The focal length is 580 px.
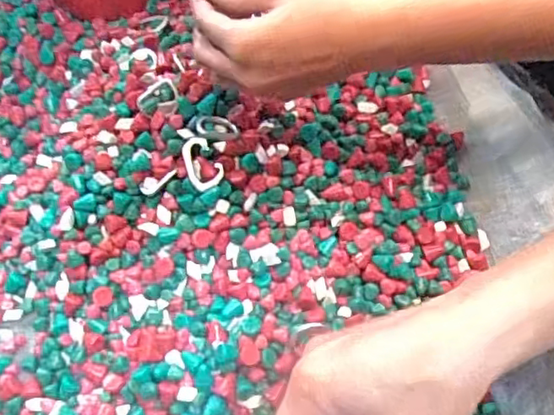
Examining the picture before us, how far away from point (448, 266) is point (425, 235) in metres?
0.029

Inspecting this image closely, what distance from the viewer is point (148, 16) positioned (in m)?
0.533

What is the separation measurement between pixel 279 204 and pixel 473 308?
221 millimetres

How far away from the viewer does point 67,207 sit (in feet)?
1.438

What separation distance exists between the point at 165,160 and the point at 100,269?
0.095 meters

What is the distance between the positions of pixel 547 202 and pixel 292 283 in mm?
221

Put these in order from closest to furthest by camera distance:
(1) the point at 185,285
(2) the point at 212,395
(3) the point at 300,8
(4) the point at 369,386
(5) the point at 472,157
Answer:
(4) the point at 369,386 → (3) the point at 300,8 → (2) the point at 212,395 → (1) the point at 185,285 → (5) the point at 472,157

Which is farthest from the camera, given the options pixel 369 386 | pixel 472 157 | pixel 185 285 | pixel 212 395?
pixel 472 157

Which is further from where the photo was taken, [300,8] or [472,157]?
[472,157]

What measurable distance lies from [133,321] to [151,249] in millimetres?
55

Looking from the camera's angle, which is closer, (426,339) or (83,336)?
(426,339)

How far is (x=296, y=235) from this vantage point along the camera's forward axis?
1.449 feet

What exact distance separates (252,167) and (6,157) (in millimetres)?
210

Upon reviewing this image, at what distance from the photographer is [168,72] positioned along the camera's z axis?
18.29 inches

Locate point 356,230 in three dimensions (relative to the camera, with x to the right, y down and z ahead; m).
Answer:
(0.060, 0.018, 0.441)

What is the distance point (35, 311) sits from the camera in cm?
43.1

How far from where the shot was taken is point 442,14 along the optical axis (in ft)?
1.095

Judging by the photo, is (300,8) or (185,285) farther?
(185,285)

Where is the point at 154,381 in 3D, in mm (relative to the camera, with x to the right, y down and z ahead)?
(-83, 119, 395)

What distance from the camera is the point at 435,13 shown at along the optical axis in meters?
0.334

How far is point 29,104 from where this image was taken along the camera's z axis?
510mm

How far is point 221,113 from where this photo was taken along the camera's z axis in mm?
455

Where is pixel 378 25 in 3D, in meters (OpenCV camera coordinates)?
(0.059, -0.105, 0.338)
